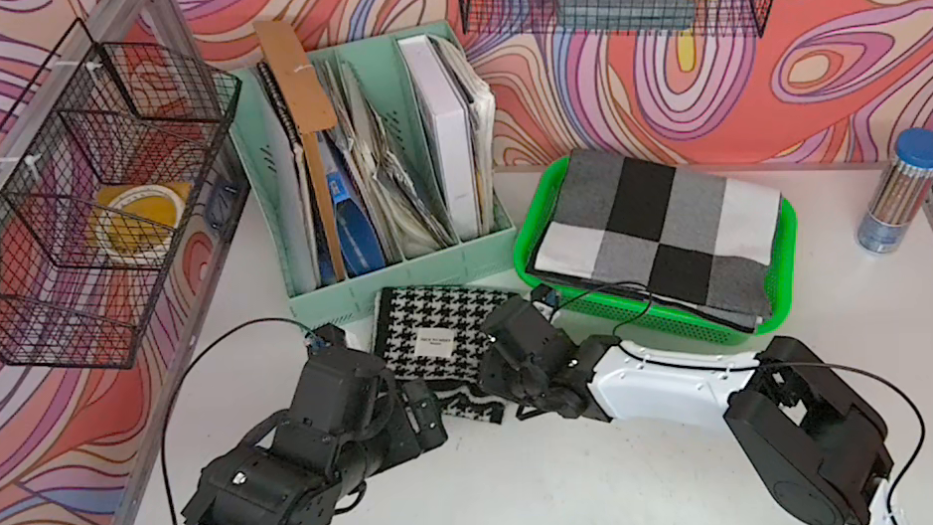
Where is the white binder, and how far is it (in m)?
(411, 229), 1.055 m
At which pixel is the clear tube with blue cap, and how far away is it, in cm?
(920, 153), 98.0 cm
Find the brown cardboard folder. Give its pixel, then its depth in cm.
(315, 117), 81.2 cm
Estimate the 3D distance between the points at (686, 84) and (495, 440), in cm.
61.3
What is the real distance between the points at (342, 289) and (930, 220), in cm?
92.0
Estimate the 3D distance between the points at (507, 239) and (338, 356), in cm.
45.9
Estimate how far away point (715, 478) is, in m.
0.911
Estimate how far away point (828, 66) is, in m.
1.123
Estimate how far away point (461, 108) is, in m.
0.930
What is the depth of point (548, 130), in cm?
121.2
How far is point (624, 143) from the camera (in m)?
1.233
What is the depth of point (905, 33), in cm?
107.7
